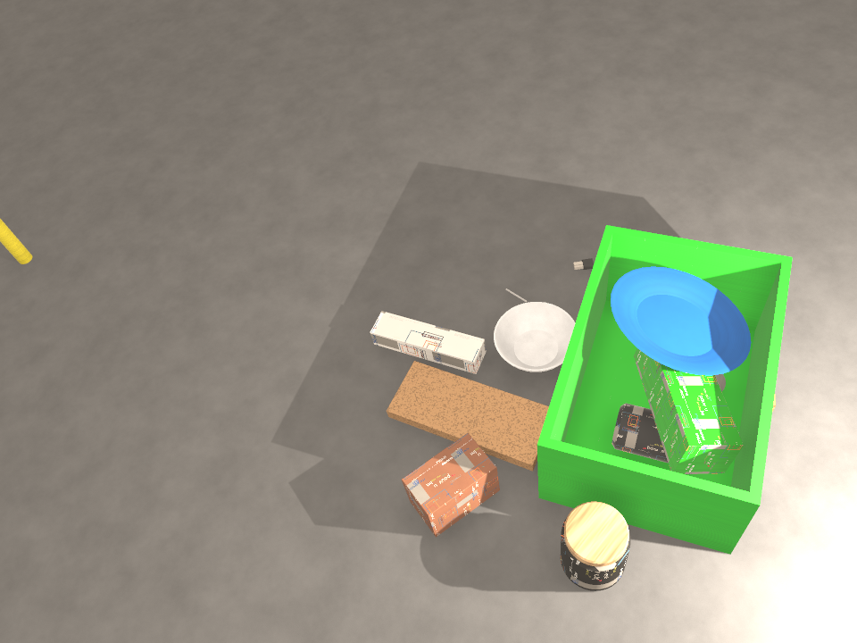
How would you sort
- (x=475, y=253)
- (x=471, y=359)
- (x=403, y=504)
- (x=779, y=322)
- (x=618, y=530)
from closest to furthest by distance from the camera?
(x=618, y=530), (x=779, y=322), (x=403, y=504), (x=471, y=359), (x=475, y=253)

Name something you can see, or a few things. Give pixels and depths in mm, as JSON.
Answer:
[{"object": "box", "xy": [452, 484], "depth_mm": 995}, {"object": "plate", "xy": [680, 321], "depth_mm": 1041}]

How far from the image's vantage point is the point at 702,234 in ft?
4.243

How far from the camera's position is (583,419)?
1112 mm

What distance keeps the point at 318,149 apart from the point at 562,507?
91.9 cm

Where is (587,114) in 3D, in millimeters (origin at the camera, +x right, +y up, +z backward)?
(327, 424, -1515)

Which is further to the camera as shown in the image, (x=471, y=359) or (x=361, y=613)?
(x=471, y=359)

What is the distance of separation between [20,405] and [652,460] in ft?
3.433

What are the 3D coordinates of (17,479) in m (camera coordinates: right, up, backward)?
(-0.661, -0.253, -1.186)

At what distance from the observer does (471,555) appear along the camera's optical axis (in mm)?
1017

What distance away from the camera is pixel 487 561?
1.010 m

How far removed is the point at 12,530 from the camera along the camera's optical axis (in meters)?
1.134

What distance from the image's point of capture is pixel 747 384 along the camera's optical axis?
109.9cm

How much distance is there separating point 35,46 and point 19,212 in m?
0.653

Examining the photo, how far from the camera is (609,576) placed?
919 mm

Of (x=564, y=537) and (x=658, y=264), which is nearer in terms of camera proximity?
(x=564, y=537)

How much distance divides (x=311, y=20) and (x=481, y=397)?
119.5 cm

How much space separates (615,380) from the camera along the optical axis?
114.3cm
